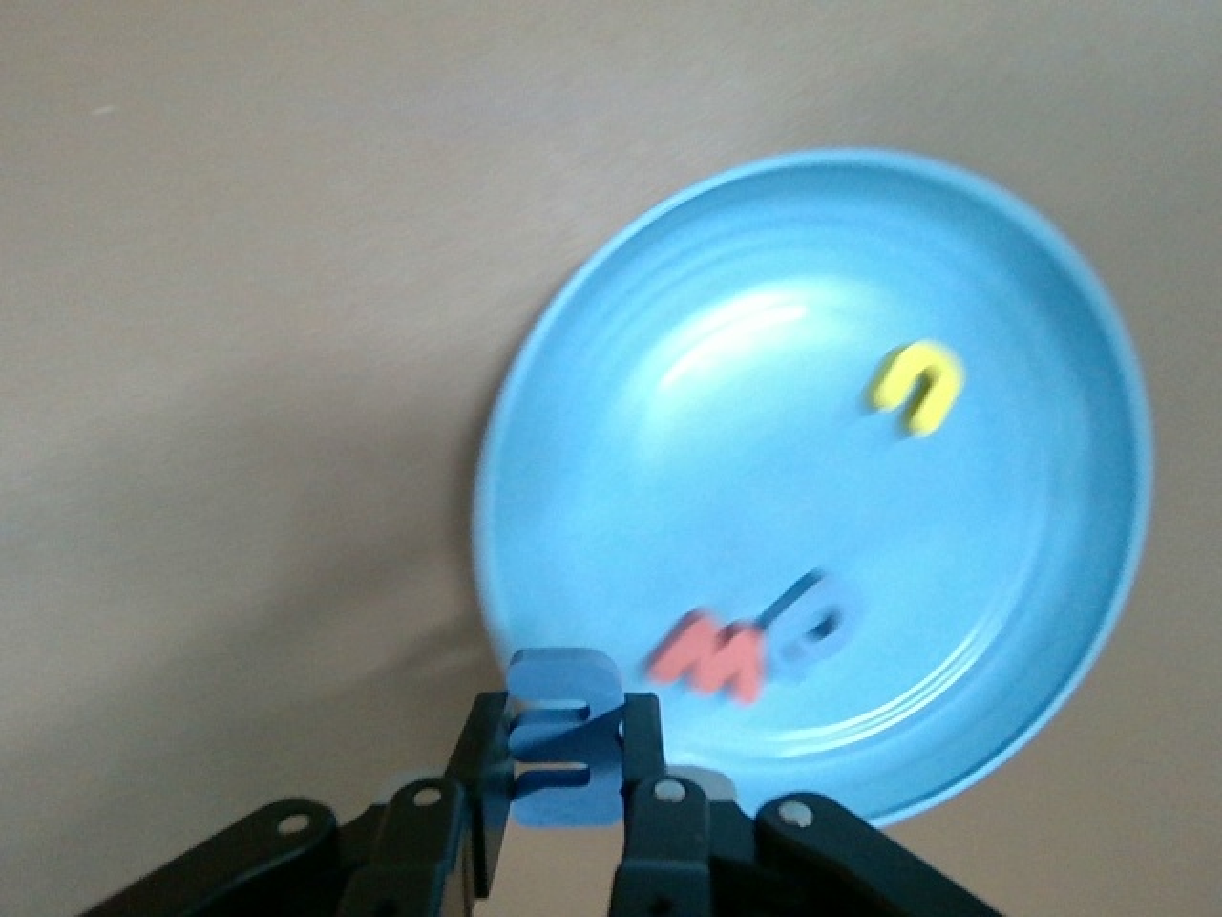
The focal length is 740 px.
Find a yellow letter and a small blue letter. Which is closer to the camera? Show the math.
Yellow letter: pixel (917, 384), depth: about 22.2 cm
Small blue letter: pixel (564, 738), depth: about 15.0 cm
Comparison: 15.0 < 22.2
Closer to the camera: small blue letter
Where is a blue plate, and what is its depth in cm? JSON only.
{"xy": [1032, 266], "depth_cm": 20.8}
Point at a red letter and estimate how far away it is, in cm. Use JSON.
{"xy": [713, 656], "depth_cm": 22.2}
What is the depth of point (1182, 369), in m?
0.241
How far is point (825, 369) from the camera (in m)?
0.219
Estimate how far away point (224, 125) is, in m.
0.189
